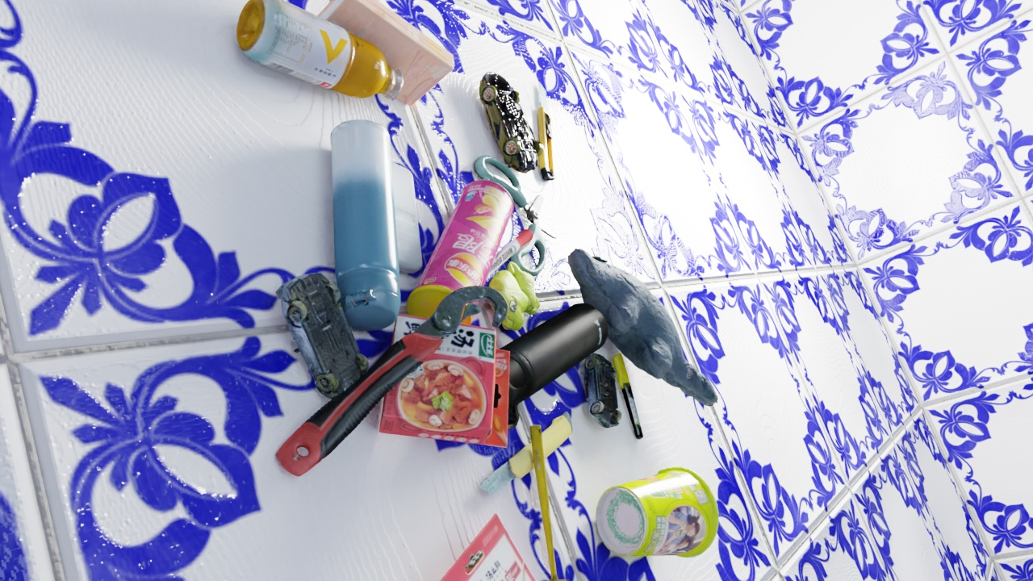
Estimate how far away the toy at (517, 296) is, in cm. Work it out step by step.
Edge pixels: (501, 269), (521, 328)
Physical size across the view ≈ 7.8 cm
Apparent size = √((521 - 501)² + (328 - 269)²) = 62 px
Focal length ≈ 740 px
Depth = focal length · physical size / apparent size = 740 · 7.8 / 62 = 93.1 cm
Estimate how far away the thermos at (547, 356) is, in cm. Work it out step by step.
Edge pixels: (508, 406), (605, 320)
Physical size across the view ≈ 15.6 cm
Apparent size = √((605 - 508)² + (406 - 320)²) = 130 px
Depth = focal length · physical size / apparent size = 740 · 15.6 / 130 = 88.8 cm
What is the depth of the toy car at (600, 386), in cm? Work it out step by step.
Edge pixels: (594, 353), (608, 428)
Physical size across the view ≈ 10.1 cm
Apparent size = √((608 - 594)² + (428 - 353)²) = 76 px
Depth = focal length · physical size / apparent size = 740 · 10.1 / 76 = 98.3 cm
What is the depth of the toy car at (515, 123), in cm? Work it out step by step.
Edge pixels: (488, 72), (530, 171)
Physical size across the view ≈ 15.5 cm
Apparent size = √((530 - 488)² + (171 - 72)²) = 108 px
Depth = focal length · physical size / apparent size = 740 · 15.5 / 108 = 106.2 cm
